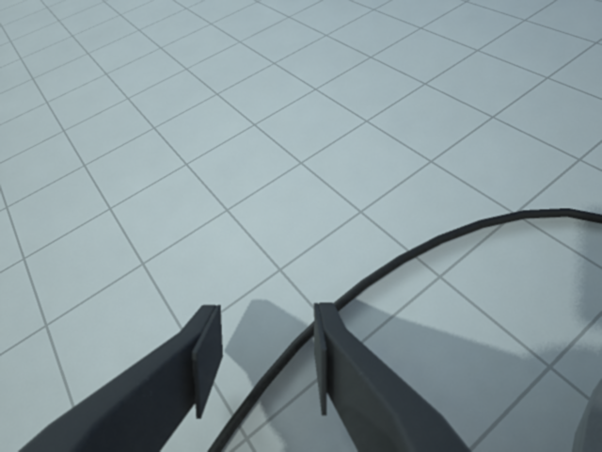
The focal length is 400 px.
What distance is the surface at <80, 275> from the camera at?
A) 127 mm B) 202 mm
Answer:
B)
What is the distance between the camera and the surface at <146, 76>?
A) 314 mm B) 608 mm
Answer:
A)
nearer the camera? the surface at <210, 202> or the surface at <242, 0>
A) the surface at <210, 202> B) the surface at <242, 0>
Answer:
A)
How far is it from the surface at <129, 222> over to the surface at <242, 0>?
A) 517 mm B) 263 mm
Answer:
B)
